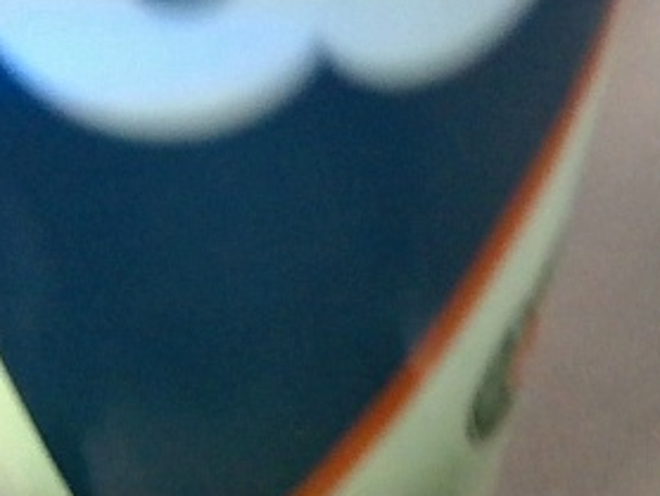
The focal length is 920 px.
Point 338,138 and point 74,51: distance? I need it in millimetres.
19 millimeters

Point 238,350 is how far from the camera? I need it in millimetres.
77 millimeters

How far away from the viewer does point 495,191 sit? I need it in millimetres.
78 millimeters

